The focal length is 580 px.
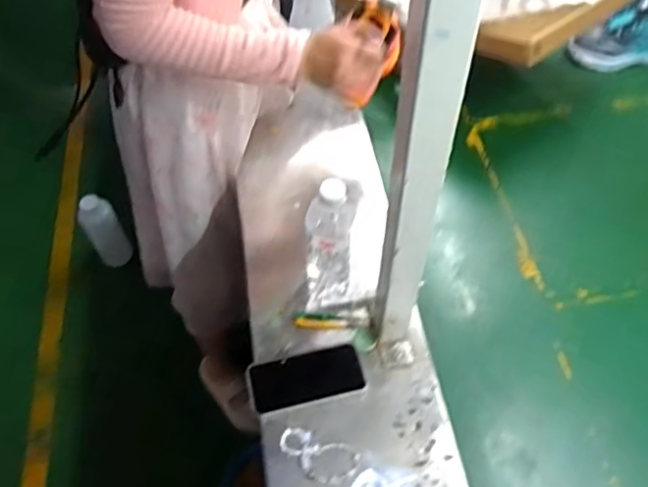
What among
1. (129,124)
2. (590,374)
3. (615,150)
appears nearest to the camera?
(590,374)

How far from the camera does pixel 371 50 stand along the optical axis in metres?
0.73

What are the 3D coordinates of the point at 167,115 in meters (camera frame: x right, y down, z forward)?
(-0.240, -0.196, 0.896)

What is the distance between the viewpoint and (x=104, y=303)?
155.8cm

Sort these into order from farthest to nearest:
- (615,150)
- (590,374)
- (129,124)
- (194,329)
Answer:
(194,329) → (615,150) → (129,124) → (590,374)

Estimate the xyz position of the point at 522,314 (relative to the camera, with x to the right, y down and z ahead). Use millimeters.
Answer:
(289, 103, 849)

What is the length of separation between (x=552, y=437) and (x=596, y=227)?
1.164 ft

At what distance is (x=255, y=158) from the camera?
95.5 cm

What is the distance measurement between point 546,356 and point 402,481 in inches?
10.89

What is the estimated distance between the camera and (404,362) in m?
0.77

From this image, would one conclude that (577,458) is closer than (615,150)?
Yes

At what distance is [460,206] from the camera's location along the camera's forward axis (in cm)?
94.3

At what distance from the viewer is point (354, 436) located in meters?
0.72

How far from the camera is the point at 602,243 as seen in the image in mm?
903

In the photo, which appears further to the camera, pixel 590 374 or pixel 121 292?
pixel 121 292

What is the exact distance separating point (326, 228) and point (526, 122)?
0.56 meters

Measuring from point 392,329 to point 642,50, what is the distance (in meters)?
0.79

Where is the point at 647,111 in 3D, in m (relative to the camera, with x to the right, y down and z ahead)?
(0.577, -0.236, 1.043)

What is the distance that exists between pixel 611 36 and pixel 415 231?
2.588 feet

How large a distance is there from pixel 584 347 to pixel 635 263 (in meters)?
0.16

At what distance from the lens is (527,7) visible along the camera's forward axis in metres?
0.94

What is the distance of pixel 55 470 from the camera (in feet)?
4.51

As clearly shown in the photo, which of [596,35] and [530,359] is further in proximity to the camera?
[596,35]
